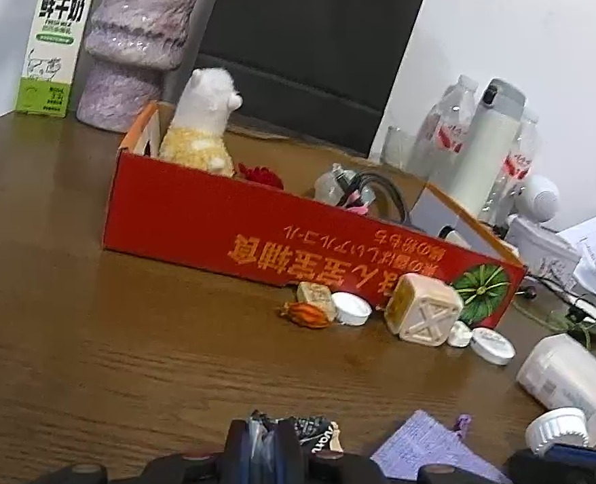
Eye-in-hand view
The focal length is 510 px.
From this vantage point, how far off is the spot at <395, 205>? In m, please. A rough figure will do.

about 0.58 m

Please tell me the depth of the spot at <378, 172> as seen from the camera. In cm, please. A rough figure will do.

about 58 cm

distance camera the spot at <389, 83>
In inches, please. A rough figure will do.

about 25 in

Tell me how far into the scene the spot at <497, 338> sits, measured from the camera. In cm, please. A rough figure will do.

about 40 cm

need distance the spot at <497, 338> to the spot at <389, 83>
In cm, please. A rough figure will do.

about 38 cm

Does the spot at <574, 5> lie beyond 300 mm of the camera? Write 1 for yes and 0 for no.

1

